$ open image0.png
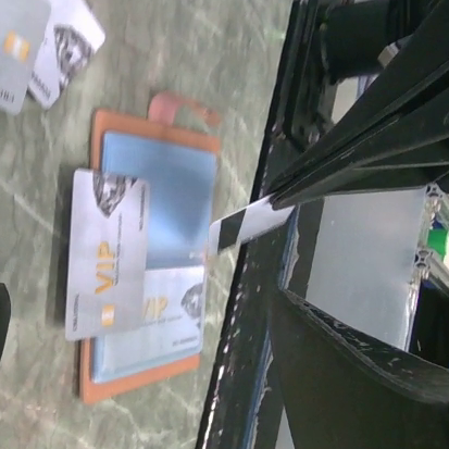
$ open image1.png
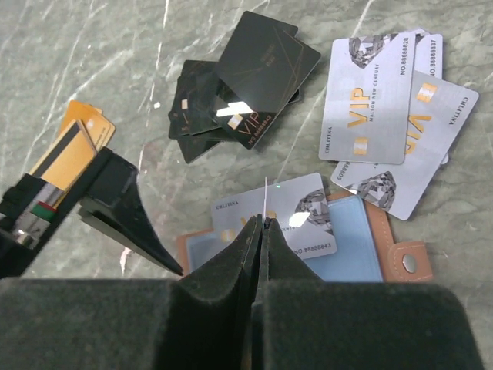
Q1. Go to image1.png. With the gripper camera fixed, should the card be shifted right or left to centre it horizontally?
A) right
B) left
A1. B)

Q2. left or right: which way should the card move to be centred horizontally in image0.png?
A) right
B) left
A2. A)

